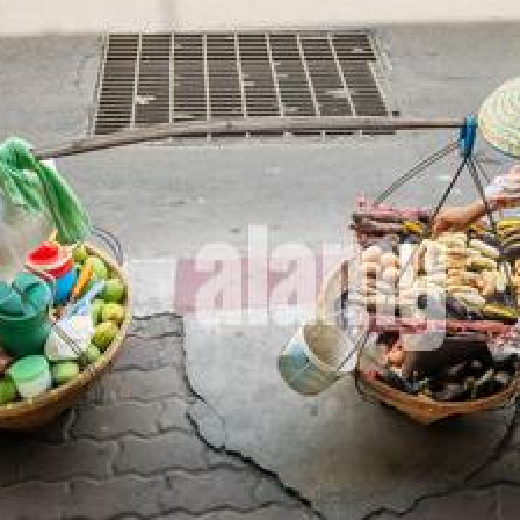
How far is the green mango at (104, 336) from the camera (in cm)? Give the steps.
Edges: (114, 321), (99, 351)
Real span: about 12.4 cm
Span in pixels = sqrt((114 - 99)^2 + (351 - 321)^2) = 34 px
Focal length: about 870 px
Depth = focal length * real span / span in pixels = 870 * 12.4 / 34 = 317.3 cm
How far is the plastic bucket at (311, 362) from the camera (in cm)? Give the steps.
Edges: (285, 383), (347, 334)
Real span: about 28.4 cm
Span in pixels = sqrt((347 - 285)^2 + (383 - 334)^2) = 79 px
Depth = focal length * real span / span in pixels = 870 * 28.4 / 79 = 312.8 cm
